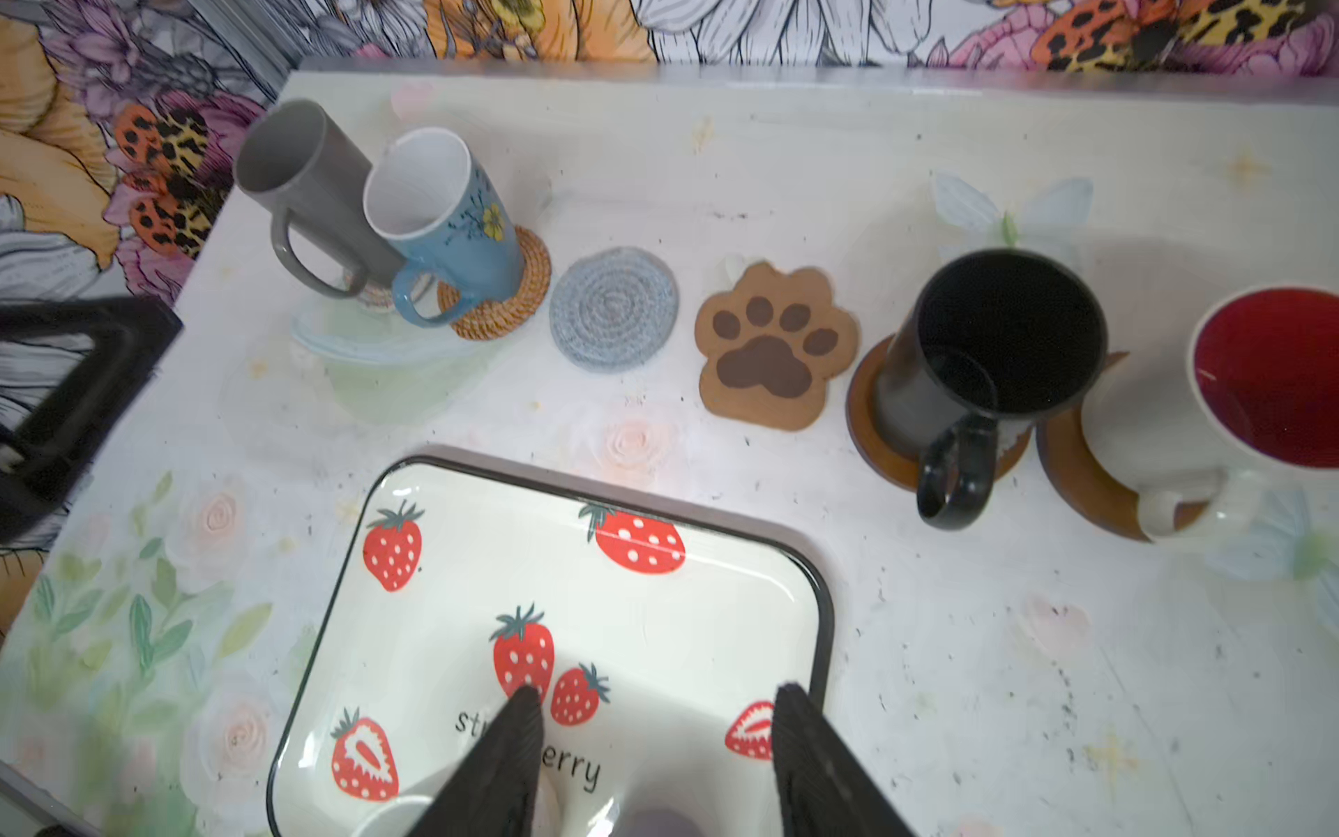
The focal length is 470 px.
the pale mug located at (1211, 423) depth (metres) ... 0.206
the light blue mug located at (415, 184) width, estimated (metres) ... 0.079
camera proximity the rattan coaster located at (495, 318) vs the light blue mug located at (415, 184) ... light blue mug
